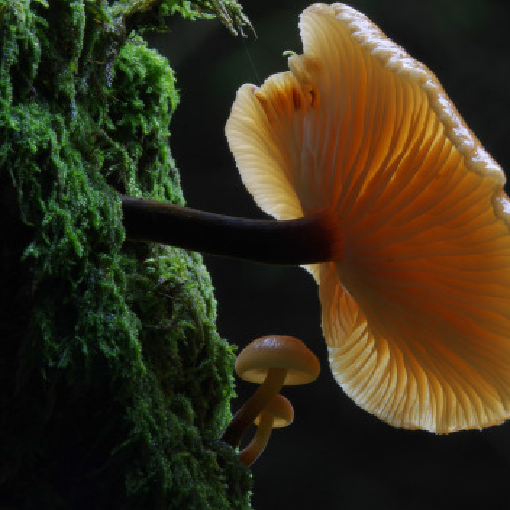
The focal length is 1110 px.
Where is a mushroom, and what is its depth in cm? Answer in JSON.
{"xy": [390, 228], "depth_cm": 13.5}
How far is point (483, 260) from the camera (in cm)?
12.9
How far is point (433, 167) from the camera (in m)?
0.129
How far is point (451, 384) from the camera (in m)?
0.143
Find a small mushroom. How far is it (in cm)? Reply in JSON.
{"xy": [270, 375], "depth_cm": 14.2}
